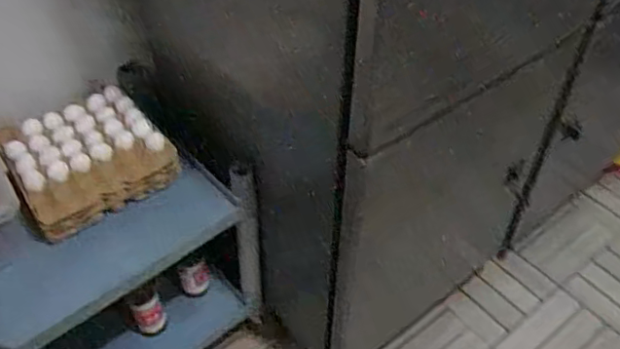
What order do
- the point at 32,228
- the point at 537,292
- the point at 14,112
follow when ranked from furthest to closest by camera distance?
the point at 537,292
the point at 14,112
the point at 32,228

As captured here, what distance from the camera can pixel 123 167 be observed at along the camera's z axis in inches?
54.51

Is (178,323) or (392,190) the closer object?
(392,190)

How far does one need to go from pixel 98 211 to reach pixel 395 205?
68.0 centimetres

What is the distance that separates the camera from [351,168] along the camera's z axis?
1.408m

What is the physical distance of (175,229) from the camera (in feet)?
4.325

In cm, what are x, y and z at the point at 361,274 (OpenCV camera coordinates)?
(13.3, 25.7, 158.6)

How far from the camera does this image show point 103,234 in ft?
4.237

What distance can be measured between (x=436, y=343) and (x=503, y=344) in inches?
6.98

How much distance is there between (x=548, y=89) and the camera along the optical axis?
48.96 inches

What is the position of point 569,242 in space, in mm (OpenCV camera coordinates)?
(807, 210, 1911)

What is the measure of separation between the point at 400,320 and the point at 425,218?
0.296 m

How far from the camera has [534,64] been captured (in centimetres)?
115.8

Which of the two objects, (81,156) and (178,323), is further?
(178,323)

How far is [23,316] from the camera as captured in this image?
114.3cm

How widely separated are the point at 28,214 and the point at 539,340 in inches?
51.61

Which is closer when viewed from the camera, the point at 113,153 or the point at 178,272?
the point at 113,153

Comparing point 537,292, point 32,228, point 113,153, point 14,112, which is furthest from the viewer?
point 537,292

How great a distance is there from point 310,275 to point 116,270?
1.822ft

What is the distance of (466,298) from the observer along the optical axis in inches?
68.80

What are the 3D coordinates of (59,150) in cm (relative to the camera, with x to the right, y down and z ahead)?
(-56.3, -5.4, 138.2)

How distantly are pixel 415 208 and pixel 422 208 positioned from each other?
0.019 metres

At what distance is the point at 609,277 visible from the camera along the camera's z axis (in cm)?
184.3
